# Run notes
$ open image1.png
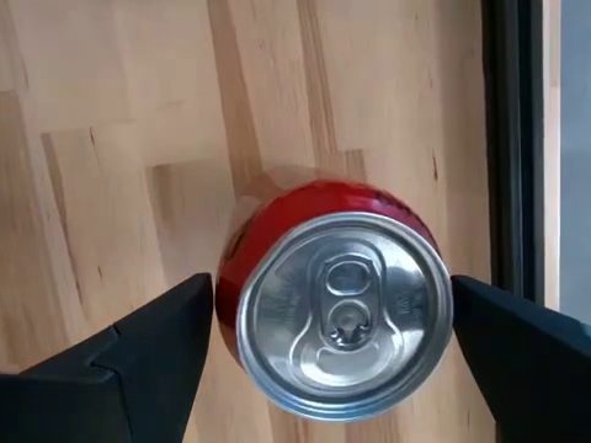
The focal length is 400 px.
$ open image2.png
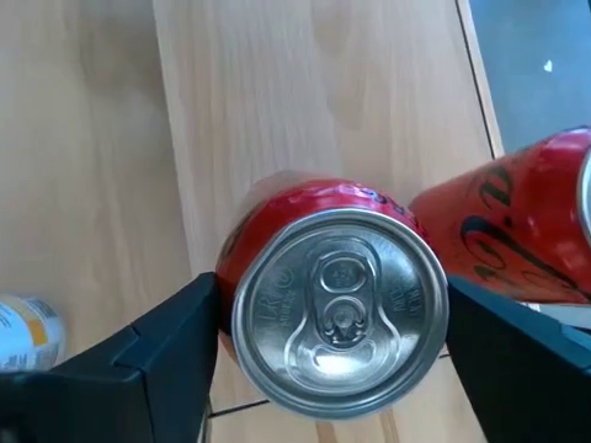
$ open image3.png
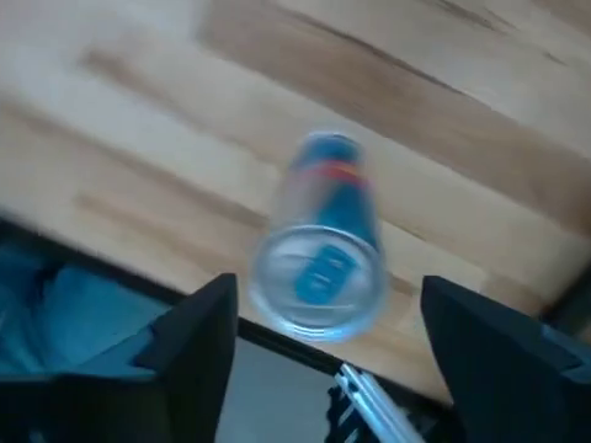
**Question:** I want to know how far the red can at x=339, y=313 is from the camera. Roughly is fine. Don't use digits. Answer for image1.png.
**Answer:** Nine centimetres.

